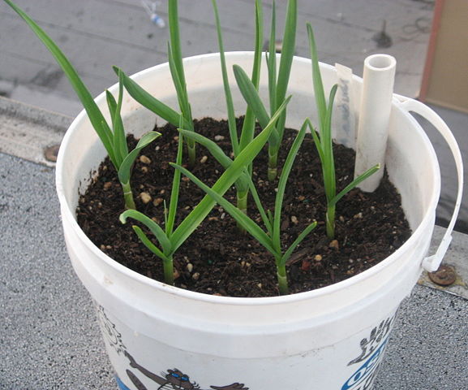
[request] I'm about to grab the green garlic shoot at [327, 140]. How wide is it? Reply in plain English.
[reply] I'd put it at 6.0 centimetres.
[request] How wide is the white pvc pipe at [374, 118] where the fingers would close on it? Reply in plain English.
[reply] About 2.7 centimetres, judging by the image.
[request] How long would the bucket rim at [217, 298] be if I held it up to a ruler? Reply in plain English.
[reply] I'd say 29.1 centimetres.
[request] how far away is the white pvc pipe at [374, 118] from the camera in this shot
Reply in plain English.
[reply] 96.1 centimetres or so.
